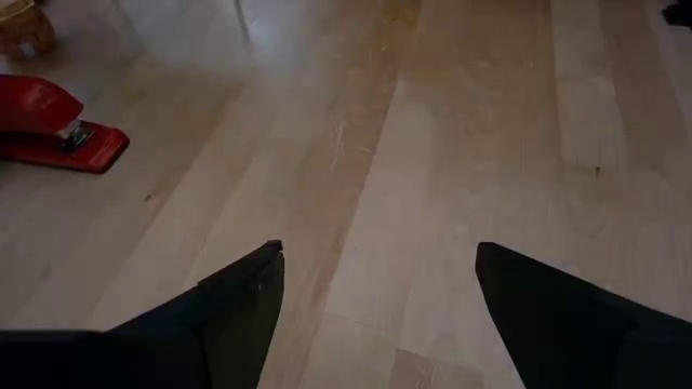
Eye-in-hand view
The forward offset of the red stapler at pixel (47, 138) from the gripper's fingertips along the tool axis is 16.6 cm.
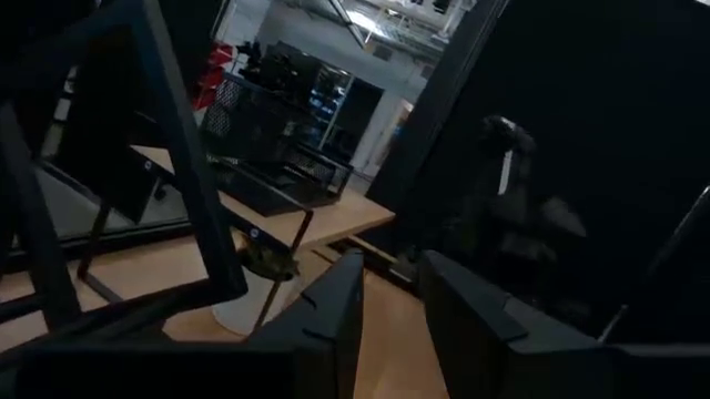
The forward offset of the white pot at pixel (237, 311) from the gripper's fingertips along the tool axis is 22.8 cm.
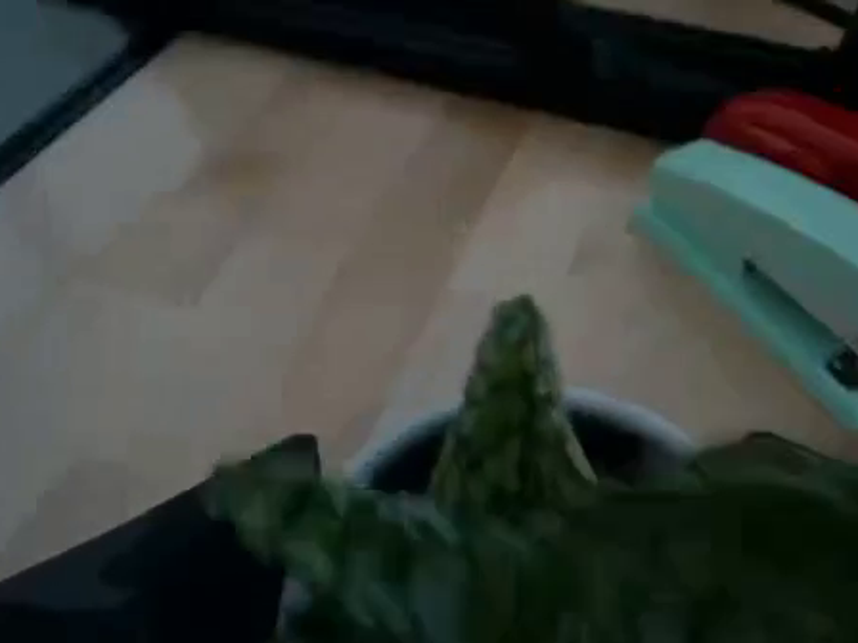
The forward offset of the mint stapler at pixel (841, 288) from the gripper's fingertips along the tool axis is 8.4 cm.
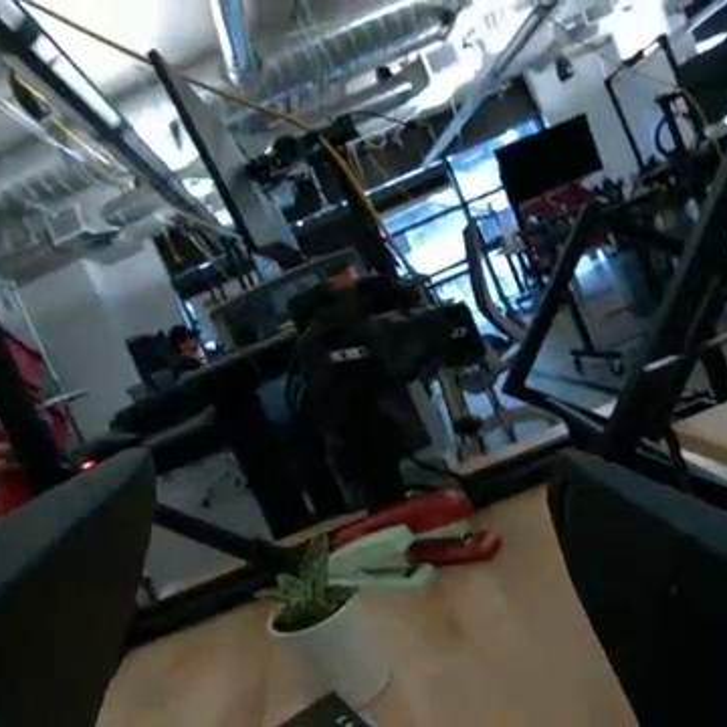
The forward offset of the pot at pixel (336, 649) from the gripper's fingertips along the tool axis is 26.4 cm.
